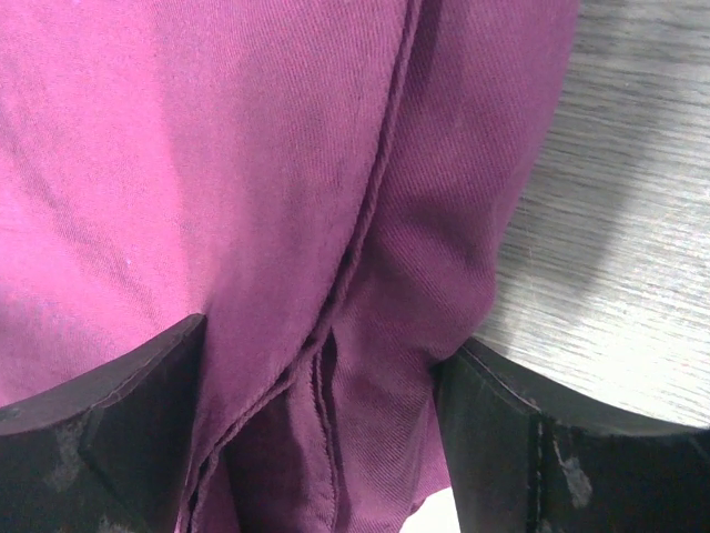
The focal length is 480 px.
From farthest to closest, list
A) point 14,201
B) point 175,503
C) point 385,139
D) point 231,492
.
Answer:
1. point 14,201
2. point 231,492
3. point 175,503
4. point 385,139

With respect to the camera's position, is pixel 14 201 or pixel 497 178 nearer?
pixel 497 178

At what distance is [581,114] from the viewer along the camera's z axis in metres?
0.140

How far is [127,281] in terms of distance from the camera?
16.5 centimetres

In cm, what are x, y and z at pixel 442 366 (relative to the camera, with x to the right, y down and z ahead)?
(2.3, 2.7, 13.1)

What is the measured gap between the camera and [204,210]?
0.136 metres

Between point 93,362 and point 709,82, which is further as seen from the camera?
point 93,362

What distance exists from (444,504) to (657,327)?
0.392 ft

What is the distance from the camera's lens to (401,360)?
0.390ft

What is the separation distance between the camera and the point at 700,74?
0.126 m

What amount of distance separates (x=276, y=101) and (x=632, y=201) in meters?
0.106

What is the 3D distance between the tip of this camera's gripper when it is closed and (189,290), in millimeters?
43

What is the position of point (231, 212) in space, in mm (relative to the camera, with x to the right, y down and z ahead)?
(-33, -14, 127)

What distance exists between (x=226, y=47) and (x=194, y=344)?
78 mm

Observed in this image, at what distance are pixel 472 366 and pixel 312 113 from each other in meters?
0.065

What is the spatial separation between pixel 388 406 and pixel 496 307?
0.226 ft

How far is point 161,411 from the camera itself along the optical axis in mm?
105

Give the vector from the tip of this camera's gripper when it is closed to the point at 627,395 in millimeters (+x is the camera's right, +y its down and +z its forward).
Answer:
(103, 24, 16)

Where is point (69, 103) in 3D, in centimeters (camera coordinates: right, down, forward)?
(-9.3, -5.3, 15.1)

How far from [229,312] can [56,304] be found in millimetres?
102

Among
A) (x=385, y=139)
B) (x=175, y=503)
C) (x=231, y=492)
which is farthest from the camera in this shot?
(x=231, y=492)

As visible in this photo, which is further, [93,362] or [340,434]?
[93,362]

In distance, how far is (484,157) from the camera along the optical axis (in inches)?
3.96

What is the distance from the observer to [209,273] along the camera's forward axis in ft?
0.463

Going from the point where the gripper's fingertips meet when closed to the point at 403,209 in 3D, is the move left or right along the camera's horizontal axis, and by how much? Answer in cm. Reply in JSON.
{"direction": "right", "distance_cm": 2.2}

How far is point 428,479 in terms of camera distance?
149mm

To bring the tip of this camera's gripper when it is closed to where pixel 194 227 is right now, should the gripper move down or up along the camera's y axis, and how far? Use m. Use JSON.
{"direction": "up", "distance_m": 0.032}
